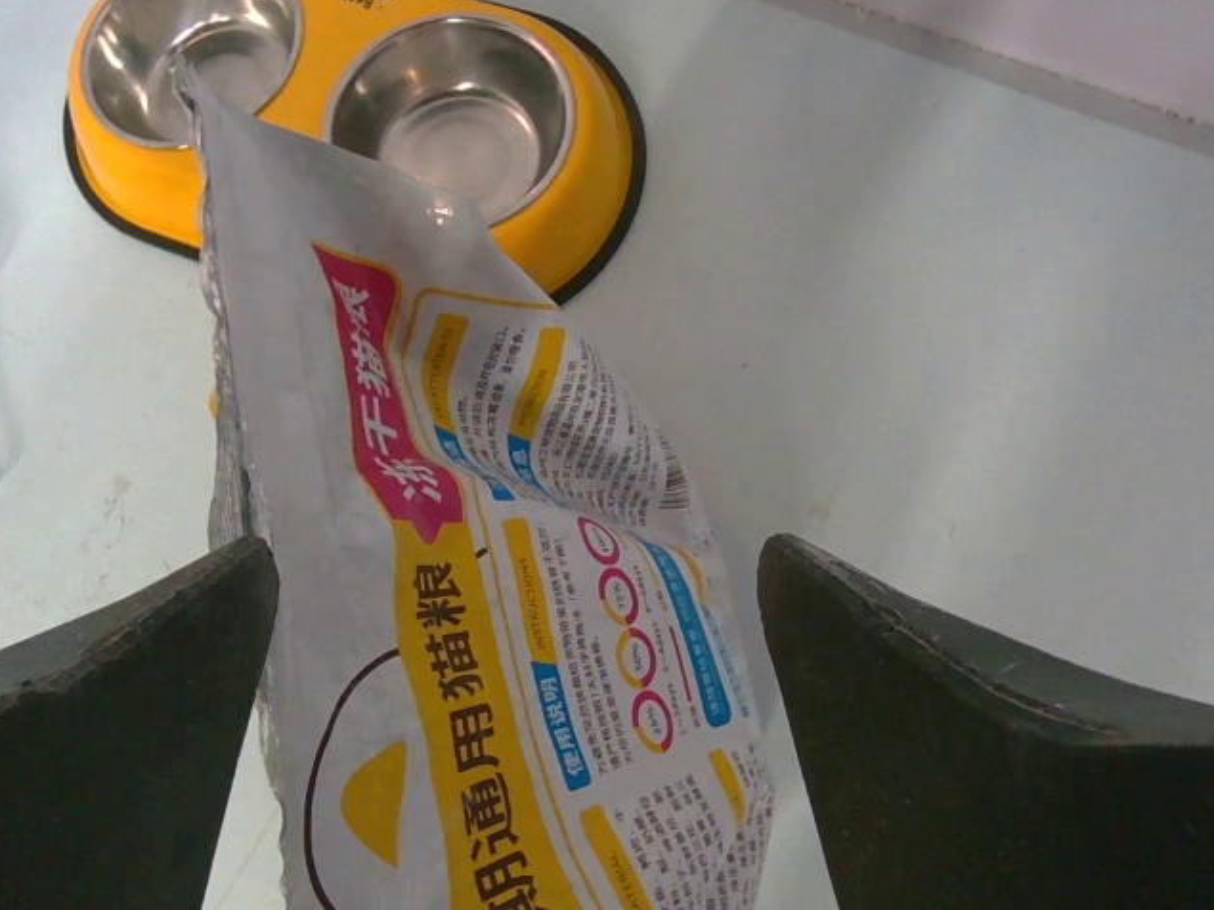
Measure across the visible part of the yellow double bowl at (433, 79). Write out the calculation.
Actual size ≈ 34.0 cm
Opposite edges: (69, 88), (641, 163)
Apparent size = sqrt((641 - 69)^2 + (163 - 88)^2) = 577 px
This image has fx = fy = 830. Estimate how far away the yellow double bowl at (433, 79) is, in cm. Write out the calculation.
Depth = focal length * actual size / apparent size = 830 * 34.0 / 577 = 48.9 cm
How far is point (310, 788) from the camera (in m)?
0.156
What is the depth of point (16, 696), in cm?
7.9
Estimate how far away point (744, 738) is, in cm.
27.3
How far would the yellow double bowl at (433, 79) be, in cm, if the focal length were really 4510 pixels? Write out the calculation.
Depth = focal length * actual size / apparent size = 4510 * 34.0 / 577 = 265.8 cm
